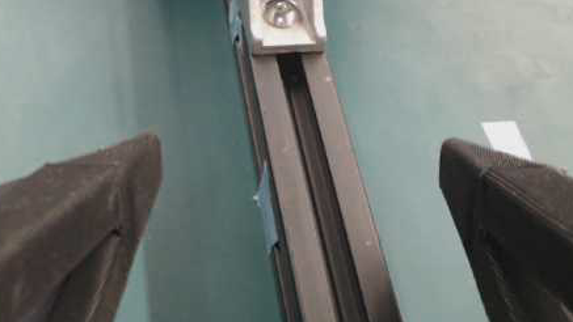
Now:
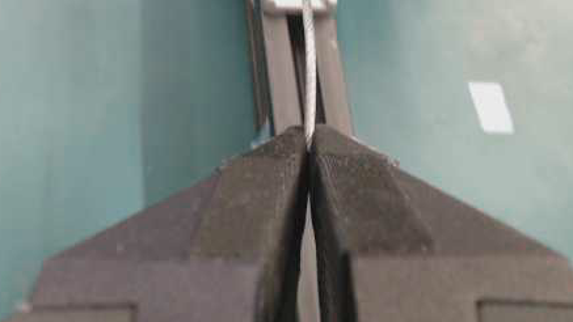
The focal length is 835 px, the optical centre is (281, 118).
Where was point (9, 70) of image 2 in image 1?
[0, 147]
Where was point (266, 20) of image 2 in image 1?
[255, 62]
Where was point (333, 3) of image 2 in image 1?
[323, 37]
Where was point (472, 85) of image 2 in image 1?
[485, 124]
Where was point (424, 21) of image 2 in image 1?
[426, 66]
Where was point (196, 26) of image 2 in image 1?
[190, 90]
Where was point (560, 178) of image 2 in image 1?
out of view
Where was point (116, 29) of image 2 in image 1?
[108, 100]
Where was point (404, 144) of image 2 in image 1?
[418, 188]
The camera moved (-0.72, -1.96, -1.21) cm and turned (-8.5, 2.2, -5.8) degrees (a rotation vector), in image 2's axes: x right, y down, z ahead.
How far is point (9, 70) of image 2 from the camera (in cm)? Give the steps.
In image 1: (0, 147)
Lens distortion: small
With the camera's turn undone = (0, 147) rotated by (8.5, -2.2, 5.8) degrees = (-34, -9)
Disparity in y = -9 - 70 = -79 px
Pixels from centre = -9 - 118 = -127 px
Depth = (focal length * move down - pixels from centre * move ahead) / disparity = (835 * (-1.96) - (-127) * (-1.21)) / (-79) = (-1636.6 - 153.67) / (-79) = -1790.27 / (-79) = 22.7 cm
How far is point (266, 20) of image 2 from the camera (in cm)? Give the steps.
In image 1: (255, 62)
Lens distortion: small
With the camera's turn undone = (255, 62) rotated by (8.5, -2.2, 5.8) degrees = (234, -69)
Disparity in y = -69 - 20 = -89 px
Pixels from centre = -69 - 118 = -187 px
Depth = (focal length * move down - pixels from centre * move ahead) / disparity = (835 * (-1.96) - (-187) * (-1.21)) / (-89) = (-1636.6 - 226.27) / (-89) = -1862.87 / (-89) = 20.9 cm
